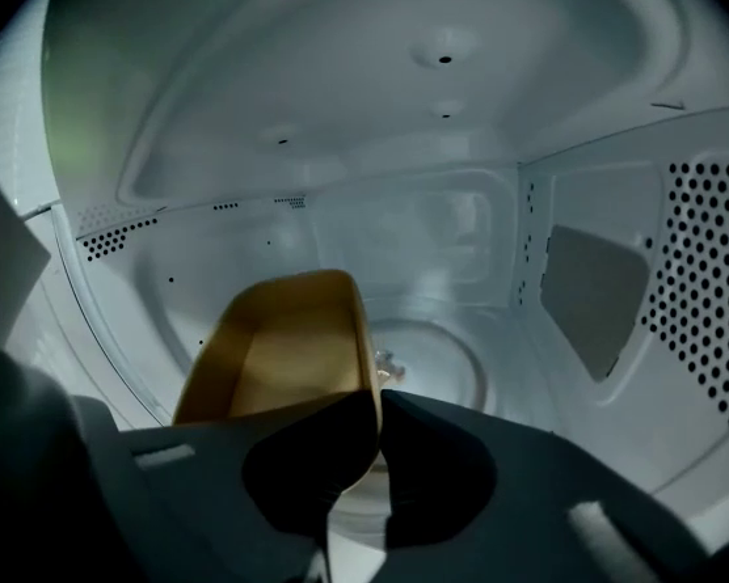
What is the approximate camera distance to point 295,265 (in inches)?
10.81

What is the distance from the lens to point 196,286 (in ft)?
0.492

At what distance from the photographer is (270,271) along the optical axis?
0.240 metres

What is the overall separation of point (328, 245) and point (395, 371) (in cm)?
20.6

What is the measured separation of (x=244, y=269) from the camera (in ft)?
0.672

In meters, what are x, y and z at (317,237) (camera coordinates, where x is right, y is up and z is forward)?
(-0.073, 0.084, 0.302)

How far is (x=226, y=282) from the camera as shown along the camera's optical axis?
0.183 m

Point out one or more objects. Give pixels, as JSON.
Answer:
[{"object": "tan open container", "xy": [287, 347]}, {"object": "glass turntable", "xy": [439, 360]}]

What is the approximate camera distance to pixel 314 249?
0.303 metres

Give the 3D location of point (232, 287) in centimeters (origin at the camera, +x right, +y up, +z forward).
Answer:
(-13.9, 0.5, 19.0)

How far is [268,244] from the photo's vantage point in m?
0.237

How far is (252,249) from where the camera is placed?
21.3cm
